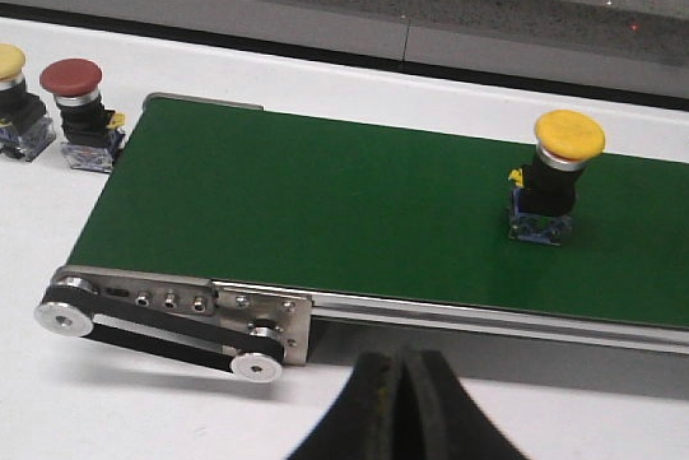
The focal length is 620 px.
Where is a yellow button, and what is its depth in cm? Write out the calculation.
Pixel: (569, 134)
Opposite edges: (536, 135), (604, 135)
Apparent span = 604 − 536 = 68 px
Actual span ≈ 3.7 cm
Distance from the camera = focal length × actual span / apparent span = 620 × 3.7 / 68 = 33.7 cm
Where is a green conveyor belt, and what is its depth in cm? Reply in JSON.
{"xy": [222, 191], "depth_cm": 37.1}
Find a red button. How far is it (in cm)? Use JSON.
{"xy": [69, 77], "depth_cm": 41.4}
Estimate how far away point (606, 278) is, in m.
0.365
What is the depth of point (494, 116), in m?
0.577
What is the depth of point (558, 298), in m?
0.350
